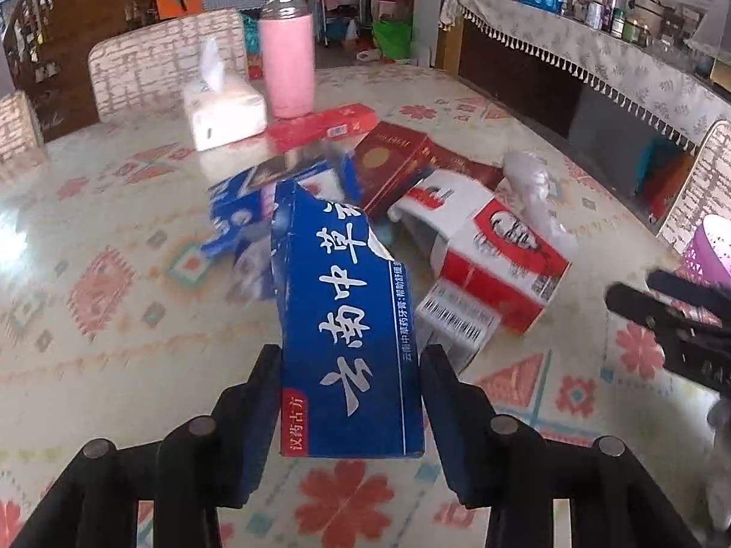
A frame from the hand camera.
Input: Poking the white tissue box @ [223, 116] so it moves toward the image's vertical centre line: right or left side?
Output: Left.
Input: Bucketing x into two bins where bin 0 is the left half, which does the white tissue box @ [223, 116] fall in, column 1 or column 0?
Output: Column 0.
